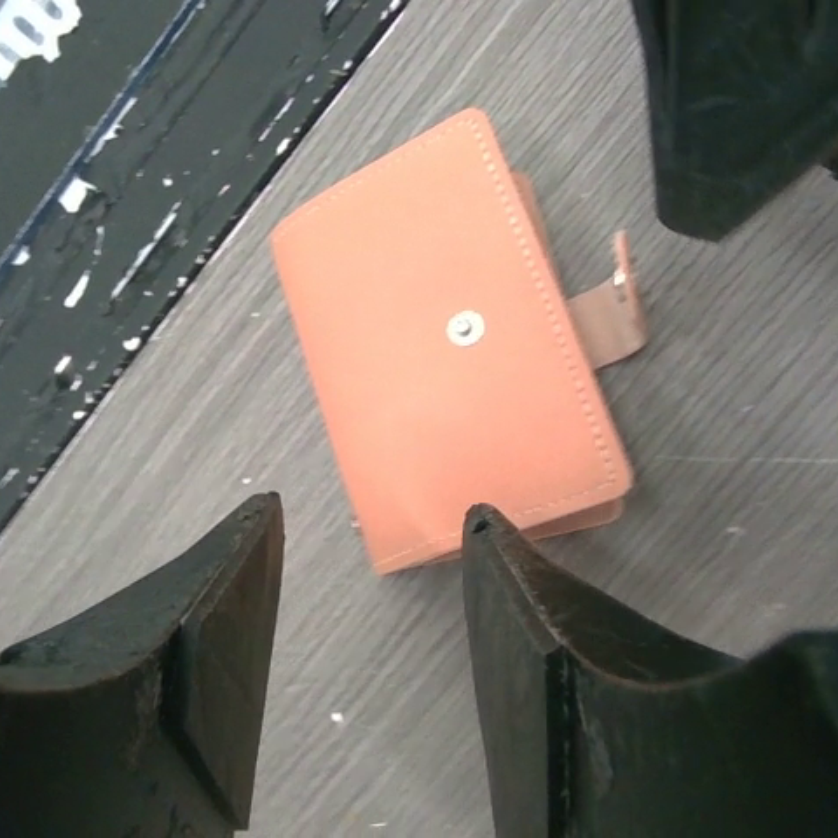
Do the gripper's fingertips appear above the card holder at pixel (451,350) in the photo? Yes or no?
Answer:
No.
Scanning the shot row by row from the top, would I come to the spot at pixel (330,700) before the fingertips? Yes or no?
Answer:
No.
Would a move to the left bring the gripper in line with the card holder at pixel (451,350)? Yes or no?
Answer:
No.
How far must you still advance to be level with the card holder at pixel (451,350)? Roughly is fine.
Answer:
Approx. 2 inches.
